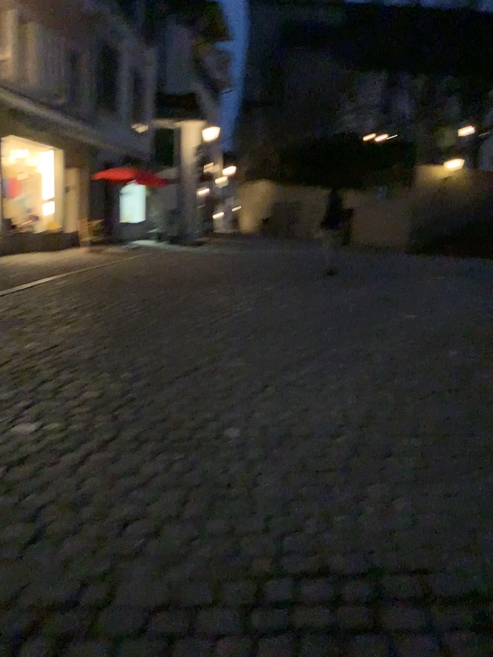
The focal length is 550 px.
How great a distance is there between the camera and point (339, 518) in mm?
2203

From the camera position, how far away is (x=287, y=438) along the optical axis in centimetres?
293

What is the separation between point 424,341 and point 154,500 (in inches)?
130

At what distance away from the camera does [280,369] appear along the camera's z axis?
4.12m

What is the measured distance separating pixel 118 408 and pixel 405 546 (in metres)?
1.99

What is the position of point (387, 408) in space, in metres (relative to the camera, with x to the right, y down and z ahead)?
(0.87, 0.53, 3.35)

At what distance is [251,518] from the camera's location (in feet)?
7.26

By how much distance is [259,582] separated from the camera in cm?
185

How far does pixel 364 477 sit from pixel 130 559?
1118 millimetres

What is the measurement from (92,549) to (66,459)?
0.80m

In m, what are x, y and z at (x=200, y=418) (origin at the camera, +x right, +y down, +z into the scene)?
(-0.27, 0.58, 3.23)

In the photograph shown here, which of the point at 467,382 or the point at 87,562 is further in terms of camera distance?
the point at 467,382

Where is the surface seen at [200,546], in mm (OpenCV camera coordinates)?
(-170, 846, 2045)

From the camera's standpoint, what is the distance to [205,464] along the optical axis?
8.75 ft

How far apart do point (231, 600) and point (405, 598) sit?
57 centimetres

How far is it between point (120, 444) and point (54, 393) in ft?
3.41

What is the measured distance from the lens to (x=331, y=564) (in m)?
1.93

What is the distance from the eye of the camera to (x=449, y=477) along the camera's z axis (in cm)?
252

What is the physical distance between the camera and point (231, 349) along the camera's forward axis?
4.71m
